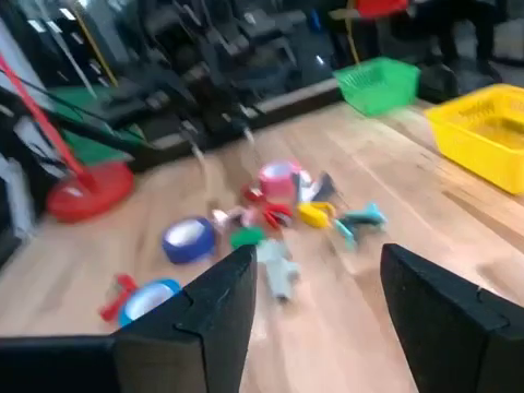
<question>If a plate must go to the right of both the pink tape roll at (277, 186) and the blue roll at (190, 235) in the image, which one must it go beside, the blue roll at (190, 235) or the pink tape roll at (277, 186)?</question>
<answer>the pink tape roll</answer>
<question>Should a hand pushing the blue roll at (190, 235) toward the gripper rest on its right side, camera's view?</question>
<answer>no</answer>
